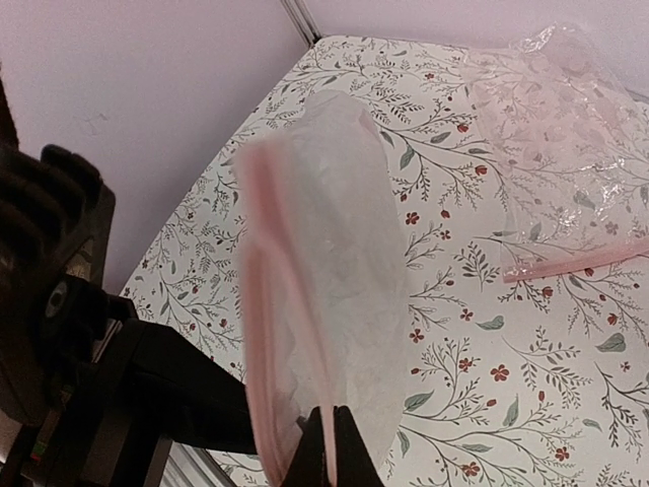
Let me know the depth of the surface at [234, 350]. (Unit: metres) About 0.409m
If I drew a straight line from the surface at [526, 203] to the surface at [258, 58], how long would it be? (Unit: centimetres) About 58.4cm
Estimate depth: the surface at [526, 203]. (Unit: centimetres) About 34.1cm
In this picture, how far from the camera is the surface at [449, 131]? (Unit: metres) About 0.423m
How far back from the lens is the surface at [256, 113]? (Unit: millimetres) About 616mm
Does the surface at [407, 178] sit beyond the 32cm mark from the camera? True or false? True
